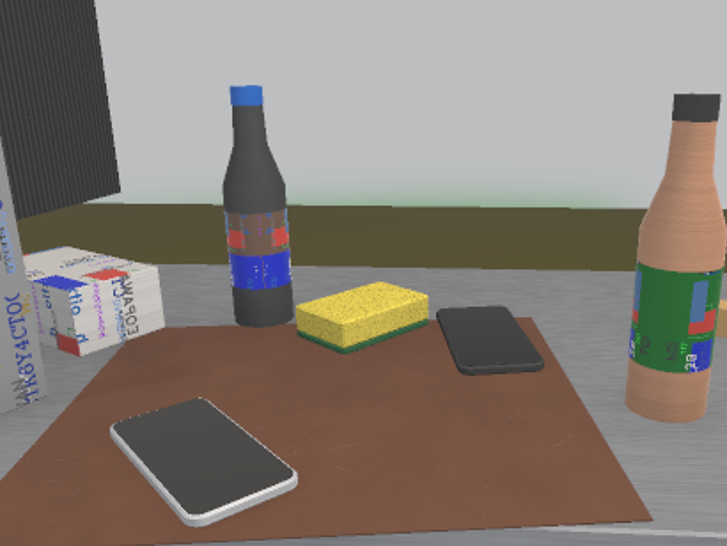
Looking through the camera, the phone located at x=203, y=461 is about 18.4 inches away.
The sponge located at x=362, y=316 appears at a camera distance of 25.9 inches.
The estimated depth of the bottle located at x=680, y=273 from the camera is 18.7 inches.
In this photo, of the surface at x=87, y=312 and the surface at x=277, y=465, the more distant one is the surface at x=87, y=312.
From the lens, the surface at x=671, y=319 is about 19.1 inches away.
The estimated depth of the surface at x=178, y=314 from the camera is 30.8 inches.
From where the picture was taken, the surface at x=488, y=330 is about 26.5 inches away.
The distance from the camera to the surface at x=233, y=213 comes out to 27.7 inches.
